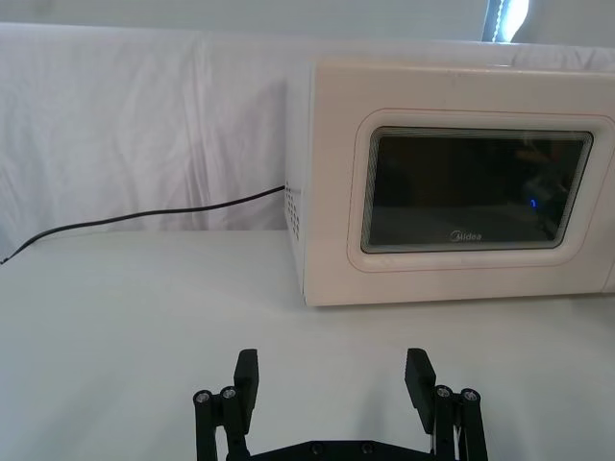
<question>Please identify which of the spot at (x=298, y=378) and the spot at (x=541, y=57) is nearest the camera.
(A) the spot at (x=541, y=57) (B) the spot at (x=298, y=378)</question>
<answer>B</answer>
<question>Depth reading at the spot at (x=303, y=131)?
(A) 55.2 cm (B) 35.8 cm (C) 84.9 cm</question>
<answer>B</answer>
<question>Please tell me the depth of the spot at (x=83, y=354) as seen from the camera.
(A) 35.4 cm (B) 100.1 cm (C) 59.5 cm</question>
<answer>A</answer>
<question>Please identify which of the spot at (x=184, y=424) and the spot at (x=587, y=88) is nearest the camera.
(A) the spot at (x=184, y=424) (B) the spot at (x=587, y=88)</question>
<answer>A</answer>
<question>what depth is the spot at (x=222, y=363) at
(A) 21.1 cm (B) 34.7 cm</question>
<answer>B</answer>
